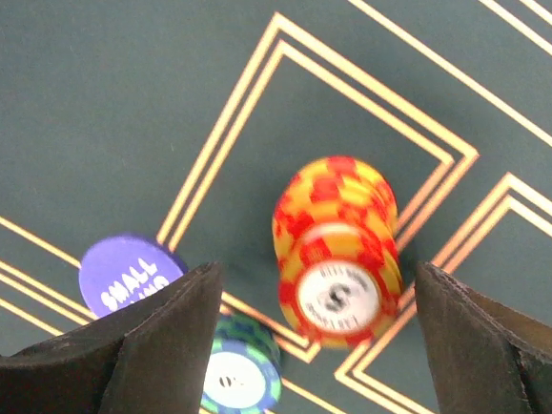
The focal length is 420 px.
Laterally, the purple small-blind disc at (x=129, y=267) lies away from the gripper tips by 7 centimeters left.
